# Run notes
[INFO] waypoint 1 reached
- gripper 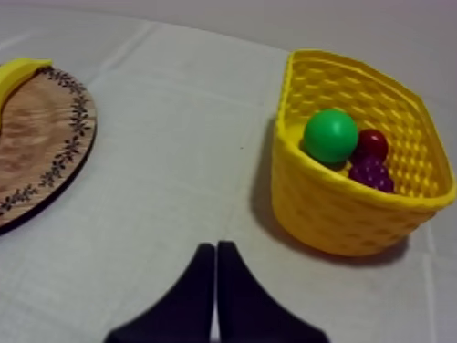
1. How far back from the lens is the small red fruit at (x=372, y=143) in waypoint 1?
16 inches
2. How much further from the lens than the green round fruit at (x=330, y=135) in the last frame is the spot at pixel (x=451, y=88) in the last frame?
8 inches
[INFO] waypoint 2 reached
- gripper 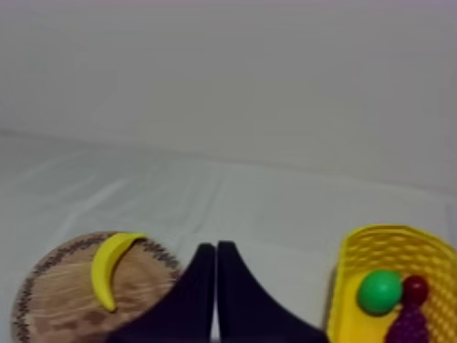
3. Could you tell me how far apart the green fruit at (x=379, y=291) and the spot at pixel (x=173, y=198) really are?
16 inches
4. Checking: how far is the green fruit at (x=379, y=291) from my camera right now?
17 inches
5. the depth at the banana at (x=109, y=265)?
21 inches
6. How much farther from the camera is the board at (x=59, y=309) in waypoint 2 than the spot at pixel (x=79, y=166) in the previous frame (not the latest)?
6 inches
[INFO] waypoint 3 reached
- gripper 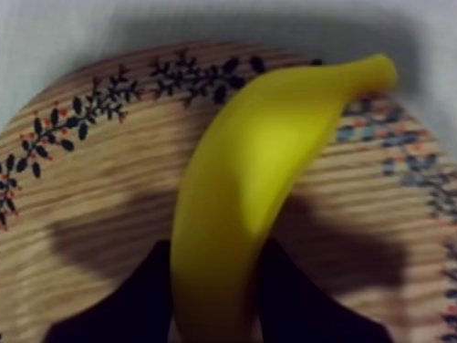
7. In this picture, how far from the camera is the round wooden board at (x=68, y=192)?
6 inches
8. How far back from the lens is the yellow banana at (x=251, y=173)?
4 inches
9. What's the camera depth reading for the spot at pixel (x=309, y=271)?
6 inches
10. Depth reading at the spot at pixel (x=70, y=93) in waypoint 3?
6 inches
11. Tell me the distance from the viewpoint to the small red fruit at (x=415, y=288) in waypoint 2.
17 inches
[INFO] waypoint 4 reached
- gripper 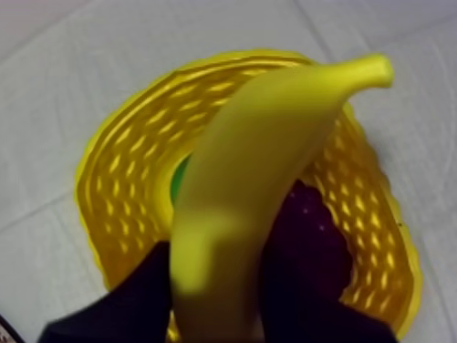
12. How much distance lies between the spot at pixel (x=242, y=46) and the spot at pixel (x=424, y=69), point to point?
7 inches
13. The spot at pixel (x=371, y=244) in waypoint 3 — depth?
5 inches
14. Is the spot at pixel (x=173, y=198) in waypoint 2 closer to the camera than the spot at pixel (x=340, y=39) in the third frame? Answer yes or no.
no
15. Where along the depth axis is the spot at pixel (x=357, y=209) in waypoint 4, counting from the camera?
10 inches
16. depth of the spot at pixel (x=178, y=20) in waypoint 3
6 inches
